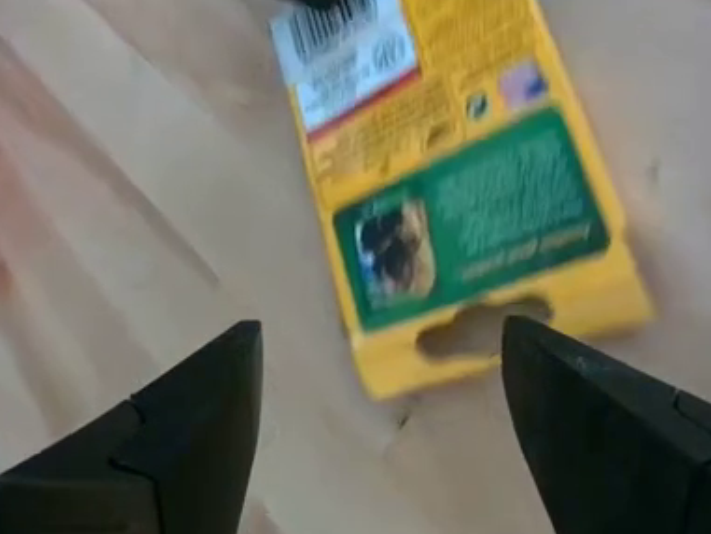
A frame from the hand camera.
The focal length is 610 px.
Compute the norm of the vector from the surface at (381, 426) to the surface at (670, 34).
Answer:
About 114 mm
Work out how far the surface at (471, 301) is from the camera's viewpoint.
Answer:
About 137 mm
Which of the two, the surface at (652, 45) or the surface at (381, 426), is further from the camera?
Answer:
The surface at (381, 426)
Estimate the camera's range to the surface at (646, 510).
Answer:
About 71 mm
